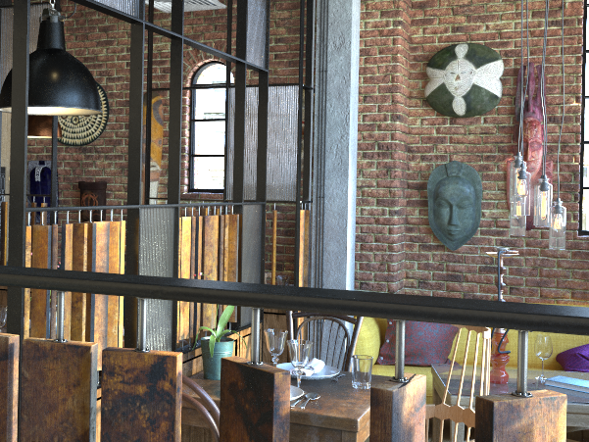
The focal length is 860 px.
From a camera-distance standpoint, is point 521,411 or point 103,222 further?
point 103,222

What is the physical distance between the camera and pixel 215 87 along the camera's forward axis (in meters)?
5.06

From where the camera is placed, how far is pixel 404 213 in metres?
6.47

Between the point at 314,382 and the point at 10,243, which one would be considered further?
the point at 314,382

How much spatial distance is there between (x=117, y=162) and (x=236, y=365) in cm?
680

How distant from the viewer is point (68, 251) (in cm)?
263

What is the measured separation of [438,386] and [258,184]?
156 cm

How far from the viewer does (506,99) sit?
6.34m

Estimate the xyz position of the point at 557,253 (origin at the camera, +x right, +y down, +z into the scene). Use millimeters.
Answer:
(1743, 212, 6279)

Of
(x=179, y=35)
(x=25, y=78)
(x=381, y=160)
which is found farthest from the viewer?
(x=381, y=160)

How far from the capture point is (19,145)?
2.35 metres

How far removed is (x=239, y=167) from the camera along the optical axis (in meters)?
4.07

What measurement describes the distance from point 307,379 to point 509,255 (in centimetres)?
161

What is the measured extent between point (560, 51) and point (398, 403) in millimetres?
6061

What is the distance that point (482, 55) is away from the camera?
20.5 feet

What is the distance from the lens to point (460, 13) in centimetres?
640

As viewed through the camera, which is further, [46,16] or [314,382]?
[46,16]

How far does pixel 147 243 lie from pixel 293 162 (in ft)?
6.28

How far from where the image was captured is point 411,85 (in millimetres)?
6514

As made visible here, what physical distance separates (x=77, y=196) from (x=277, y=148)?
117 inches

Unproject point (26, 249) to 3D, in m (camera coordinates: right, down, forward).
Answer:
(-0.76, 0.08, 2.40)

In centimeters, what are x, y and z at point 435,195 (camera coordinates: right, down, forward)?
(98, -19, 641)

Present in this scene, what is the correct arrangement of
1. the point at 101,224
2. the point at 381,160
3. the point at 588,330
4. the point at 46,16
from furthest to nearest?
the point at 381,160
the point at 46,16
the point at 101,224
the point at 588,330
